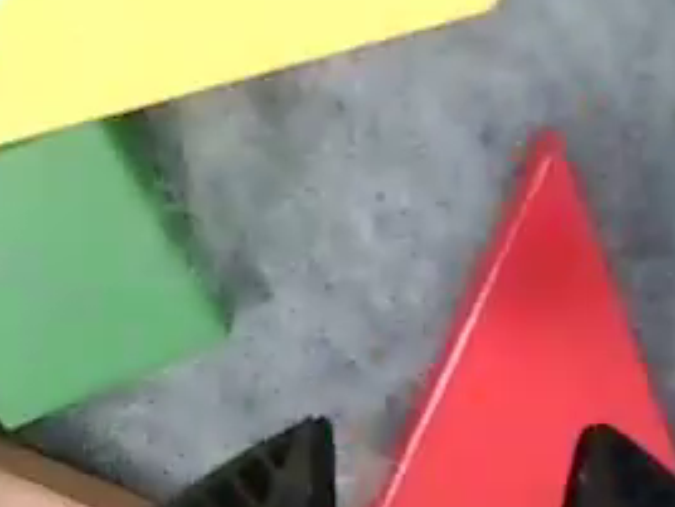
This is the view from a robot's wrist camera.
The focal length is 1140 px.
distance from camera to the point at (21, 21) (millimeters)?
137 millimeters
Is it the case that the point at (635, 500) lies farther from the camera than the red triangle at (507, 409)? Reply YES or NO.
NO
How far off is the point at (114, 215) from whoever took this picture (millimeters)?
149 millimeters
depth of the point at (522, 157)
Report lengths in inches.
5.8 inches
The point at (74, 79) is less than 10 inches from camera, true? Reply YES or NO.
YES
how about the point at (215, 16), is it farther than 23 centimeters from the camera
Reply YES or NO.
NO
